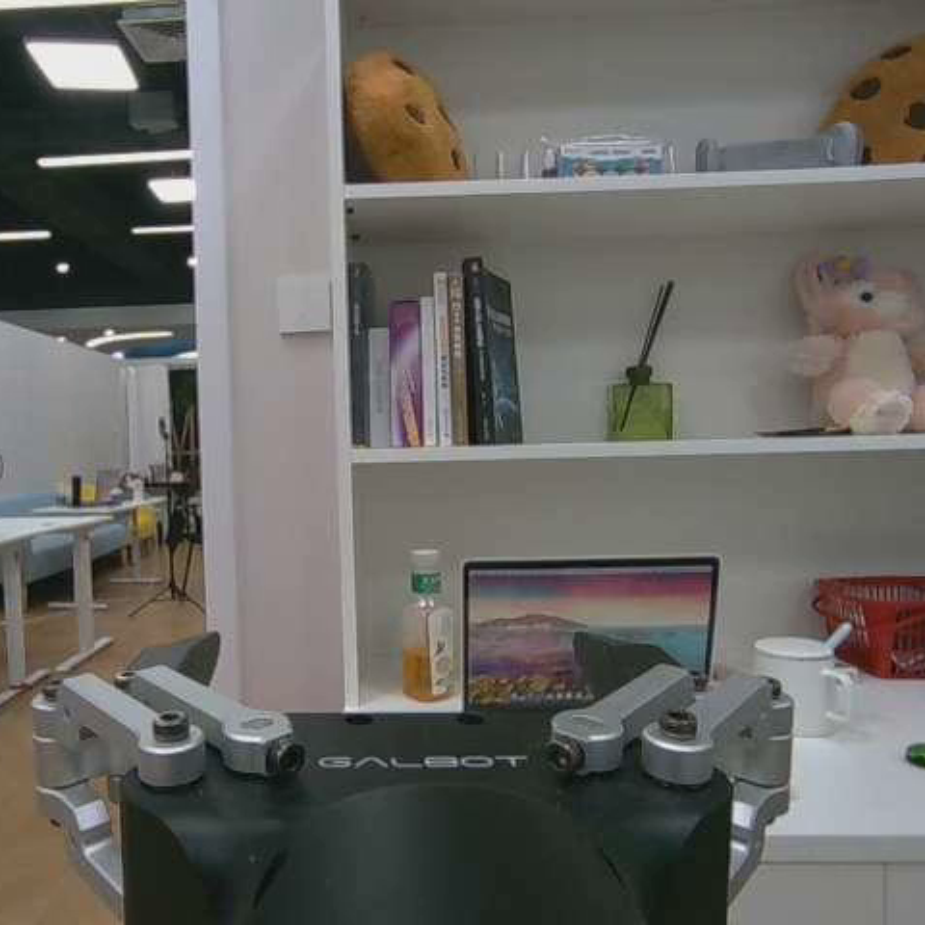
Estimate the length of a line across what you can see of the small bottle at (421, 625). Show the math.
True size ~ 6.4 cm
Edges: (403, 625), (451, 625)
Apparent size = 451 - 403 = 48 px
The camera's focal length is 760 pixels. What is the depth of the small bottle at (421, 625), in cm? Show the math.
Distance = focal length * true size / apparent size = 760 * 6.4 / 48 = 101.3 cm
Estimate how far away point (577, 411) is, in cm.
120.8
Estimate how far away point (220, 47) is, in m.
1.21
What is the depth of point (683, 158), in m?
1.15
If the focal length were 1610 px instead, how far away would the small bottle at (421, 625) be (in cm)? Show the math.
Distance = focal length * true size / apparent size = 1610 * 6.4 / 48 = 214.7 cm
